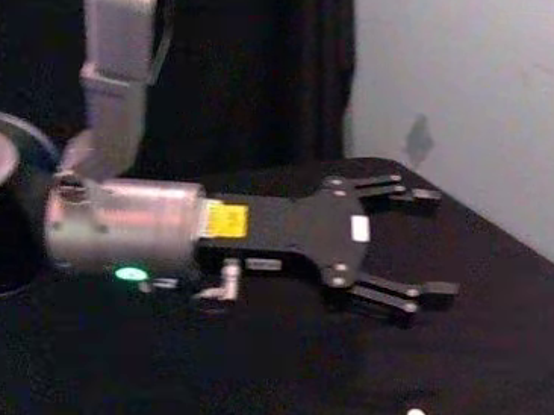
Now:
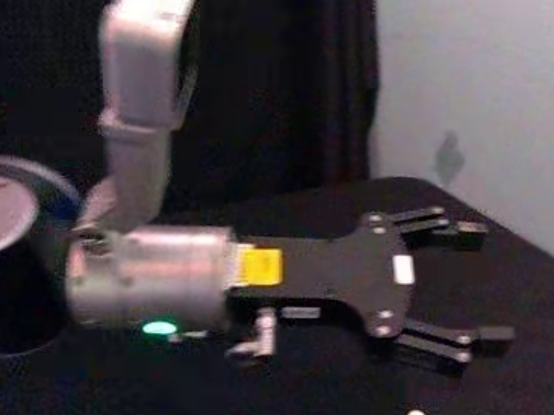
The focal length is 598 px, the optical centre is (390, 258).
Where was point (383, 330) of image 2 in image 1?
[338, 281]
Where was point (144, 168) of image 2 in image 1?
[121, 120]
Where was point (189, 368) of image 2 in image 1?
[158, 324]
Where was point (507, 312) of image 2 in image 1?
[464, 285]
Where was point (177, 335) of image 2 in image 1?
[148, 282]
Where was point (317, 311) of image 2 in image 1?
[278, 263]
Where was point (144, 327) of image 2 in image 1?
[117, 272]
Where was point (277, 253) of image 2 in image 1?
[244, 209]
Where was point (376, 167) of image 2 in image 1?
[349, 147]
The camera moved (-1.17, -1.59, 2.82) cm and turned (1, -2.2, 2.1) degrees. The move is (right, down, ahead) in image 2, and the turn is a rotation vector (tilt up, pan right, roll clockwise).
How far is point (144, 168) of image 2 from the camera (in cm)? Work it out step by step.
Same point in image 1: (121, 120)
Lens distortion: small
With the camera's turn undone = (121, 120) rotated by (-1, 2.2, -2.1) degrees = (145, 142)
Disparity in y = 142 - 168 = -26 px
Pixels from centre = 142 - 258 = -116 px
Depth = (focal length × move down - pixels from centre × move ahead) / disparity = (598 × (-1.59) - (-116) × 2.82) / (-26) = (-950.82 - (-327.12)) / (-26) = -623.7 / (-26) = 24.0 cm
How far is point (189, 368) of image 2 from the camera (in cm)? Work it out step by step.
Same point in image 1: (158, 324)
Lens distortion: small
With the camera's turn undone = (158, 324) rotated by (-1, 2.2, -2.1) degrees = (186, 342)
Disparity in y = 342 - 368 = -26 px
Pixels from centre = 342 - 258 = 84 px
Depth = (focal length × move down - pixels from centre × move ahead) / disparity = (598 × (-1.59) - 84 × 2.82) / (-26) = (-950.82 - 236.88) / (-26) = -1187.7 / (-26) = 45.7 cm
